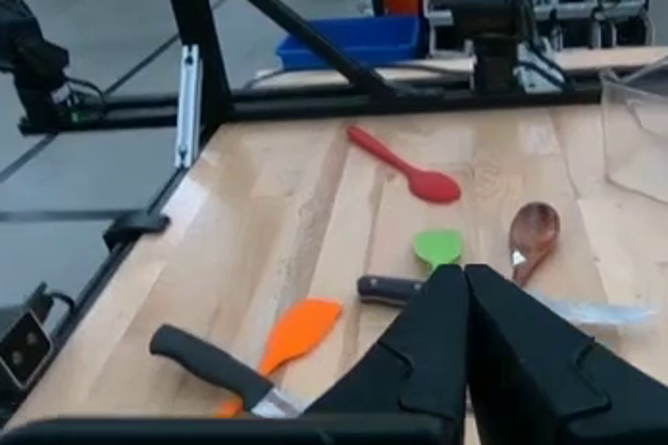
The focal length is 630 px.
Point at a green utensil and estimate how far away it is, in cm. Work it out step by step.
Position in the image: (437, 243)
Opposite edges: (416, 255), (461, 238)
Apparent size = sqrt((461 - 416)^2 + (255 - 238)^2) = 48 px
True size ≈ 4.3 cm
Depth = focal length * true size / apparent size = 630 * 4.3 / 48 = 56.4 cm
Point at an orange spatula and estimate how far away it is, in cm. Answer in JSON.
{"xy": [308, 320], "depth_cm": 48.0}
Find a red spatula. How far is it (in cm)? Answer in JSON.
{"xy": [432, 185], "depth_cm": 62.9}
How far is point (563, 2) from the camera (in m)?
2.416
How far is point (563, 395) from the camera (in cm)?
6.2
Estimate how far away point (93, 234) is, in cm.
219.9
